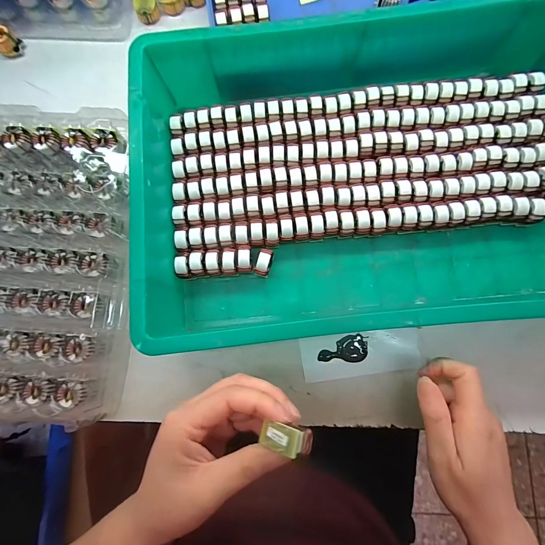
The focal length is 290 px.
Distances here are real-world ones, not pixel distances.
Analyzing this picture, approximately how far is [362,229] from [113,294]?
0.249 meters

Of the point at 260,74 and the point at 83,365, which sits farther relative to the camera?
the point at 260,74

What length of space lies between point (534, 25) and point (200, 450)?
1.586 ft

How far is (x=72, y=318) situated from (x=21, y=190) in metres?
0.150

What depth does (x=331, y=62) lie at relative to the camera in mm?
323

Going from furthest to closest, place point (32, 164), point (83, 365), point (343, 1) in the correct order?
point (343, 1) → point (32, 164) → point (83, 365)

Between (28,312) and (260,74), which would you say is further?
(260,74)

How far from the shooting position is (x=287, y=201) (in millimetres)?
292

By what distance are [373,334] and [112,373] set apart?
0.853 ft

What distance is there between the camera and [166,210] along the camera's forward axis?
0.284 metres

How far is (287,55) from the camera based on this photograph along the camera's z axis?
0.318 meters

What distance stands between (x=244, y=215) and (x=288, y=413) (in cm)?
18.8

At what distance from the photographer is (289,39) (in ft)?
1.002

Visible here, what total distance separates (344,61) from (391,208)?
0.176 meters

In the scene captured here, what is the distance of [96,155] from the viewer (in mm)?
296

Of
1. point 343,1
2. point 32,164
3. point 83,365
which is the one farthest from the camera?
point 343,1

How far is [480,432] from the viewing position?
20.4 cm

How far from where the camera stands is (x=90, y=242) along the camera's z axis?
0.292 meters

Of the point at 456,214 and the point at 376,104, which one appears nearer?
the point at 456,214

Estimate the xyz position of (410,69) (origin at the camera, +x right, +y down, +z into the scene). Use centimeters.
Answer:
(16.0, -23.6, 33.9)

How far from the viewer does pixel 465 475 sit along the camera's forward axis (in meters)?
0.200

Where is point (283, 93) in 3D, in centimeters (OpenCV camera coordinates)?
(1.4, -21.3, 34.5)

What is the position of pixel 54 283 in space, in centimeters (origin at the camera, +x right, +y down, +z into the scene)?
(-21.3, 1.1, 28.5)
